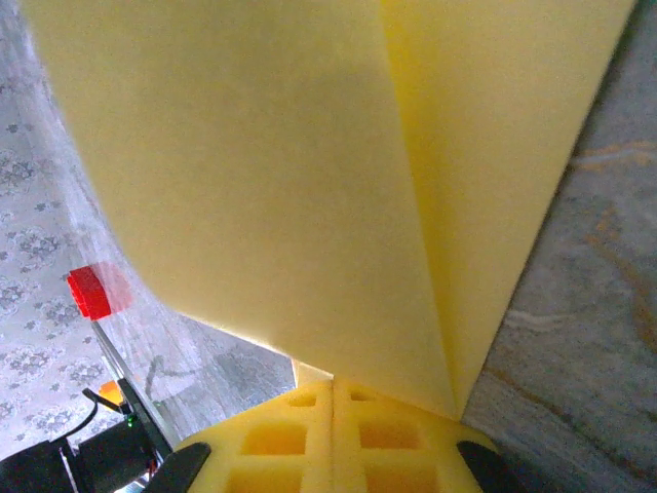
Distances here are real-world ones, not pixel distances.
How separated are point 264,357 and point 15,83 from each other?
0.52m

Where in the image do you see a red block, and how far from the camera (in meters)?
[90,293], 0.394 meters

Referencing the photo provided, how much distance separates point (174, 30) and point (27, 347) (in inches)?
27.86

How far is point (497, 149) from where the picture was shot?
0.05m

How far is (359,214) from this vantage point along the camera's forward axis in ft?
0.23

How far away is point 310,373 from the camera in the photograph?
102 mm

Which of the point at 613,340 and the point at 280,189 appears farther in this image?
the point at 280,189

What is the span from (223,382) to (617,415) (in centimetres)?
15.2

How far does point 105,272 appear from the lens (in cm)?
35.6

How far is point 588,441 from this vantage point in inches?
2.03

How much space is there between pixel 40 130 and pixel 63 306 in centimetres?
34.4

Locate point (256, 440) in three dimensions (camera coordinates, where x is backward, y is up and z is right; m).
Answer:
(-0.070, -0.034, -0.013)

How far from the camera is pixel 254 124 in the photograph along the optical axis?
84 millimetres

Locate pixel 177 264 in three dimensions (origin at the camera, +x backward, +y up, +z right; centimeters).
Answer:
(-15.2, -0.7, -5.8)

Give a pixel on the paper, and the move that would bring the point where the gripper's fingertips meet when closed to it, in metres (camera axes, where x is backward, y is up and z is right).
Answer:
(288, 185), offset (0.012, 0.048, -0.009)

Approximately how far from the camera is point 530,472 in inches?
2.38

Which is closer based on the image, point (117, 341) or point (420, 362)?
point (420, 362)

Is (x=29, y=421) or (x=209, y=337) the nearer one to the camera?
(x=209, y=337)

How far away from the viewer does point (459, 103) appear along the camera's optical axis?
1.96 inches
